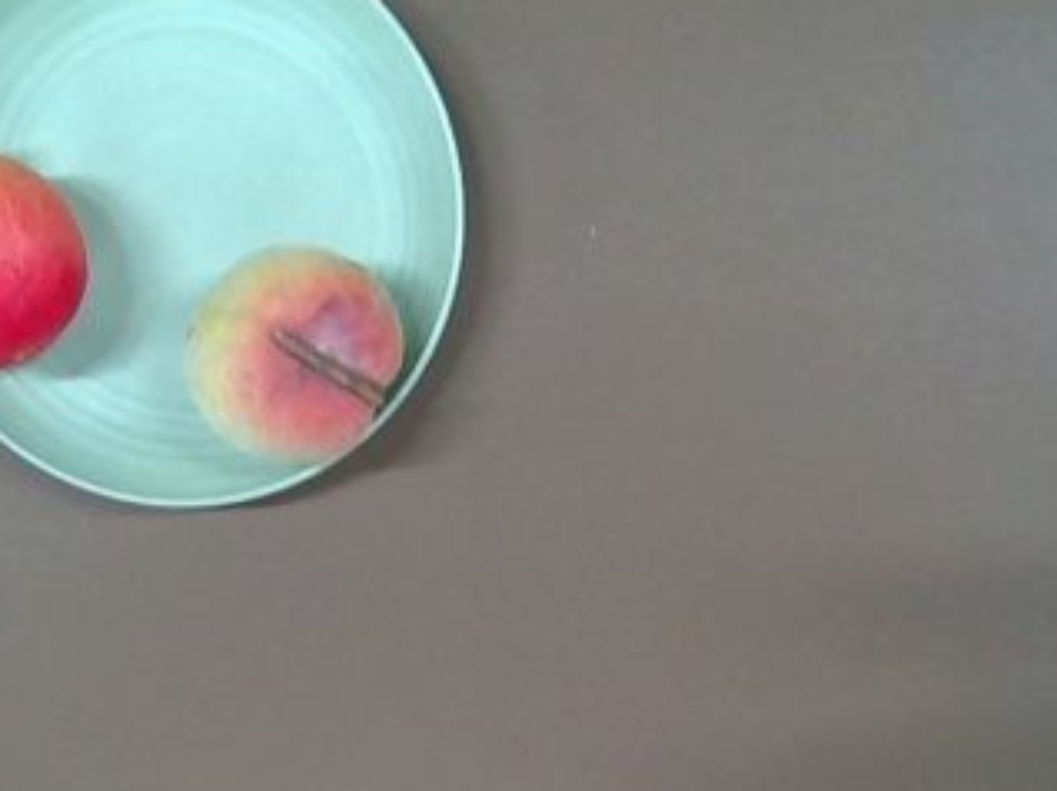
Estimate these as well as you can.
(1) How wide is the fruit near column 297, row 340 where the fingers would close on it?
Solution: 76 mm.
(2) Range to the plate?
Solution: 510 mm.
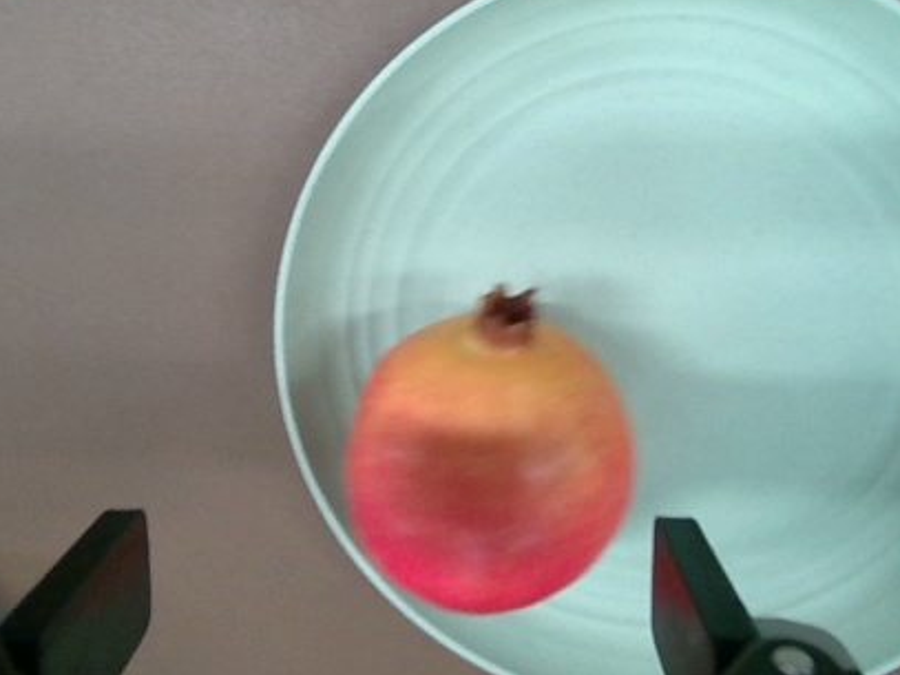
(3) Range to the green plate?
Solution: 252 mm.
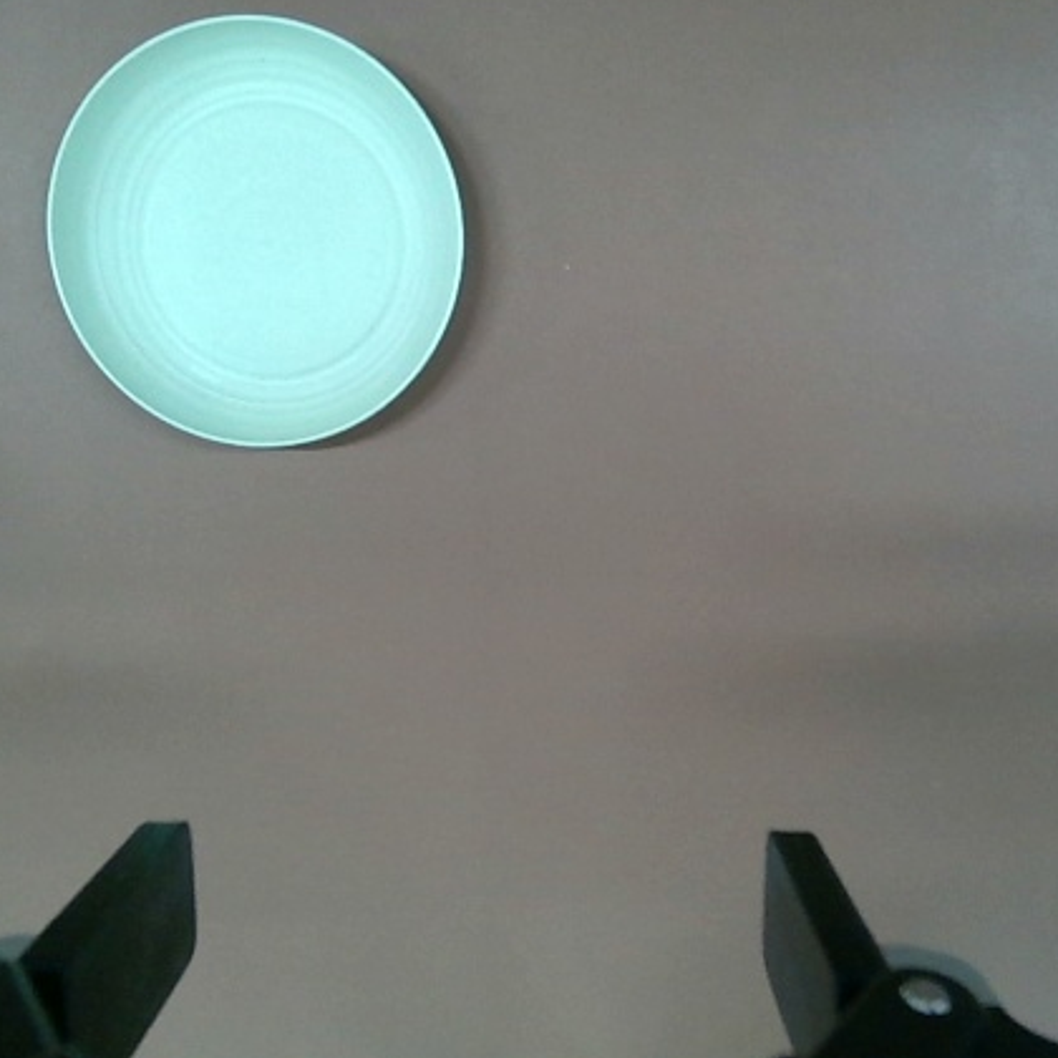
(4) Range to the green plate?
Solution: 542 mm.
